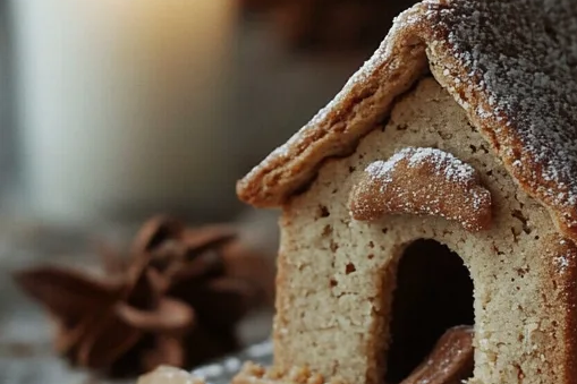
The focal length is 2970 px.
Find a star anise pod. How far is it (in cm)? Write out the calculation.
Pixel: (149, 301)
Edge pixels: (54, 320), (255, 281)
Size in pixels = √((255 − 54)² + (320 − 281)²) = 205 px
Real size ≈ 3.6 cm
Depth = focal length × real size ÷ size in pixels = 2970 × 3.6 ÷ 205 = 52.2 cm
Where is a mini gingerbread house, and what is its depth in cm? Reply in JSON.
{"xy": [488, 219], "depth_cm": 46.0}
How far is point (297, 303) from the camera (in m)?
0.484
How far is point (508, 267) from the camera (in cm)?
46.4
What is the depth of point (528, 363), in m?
0.465
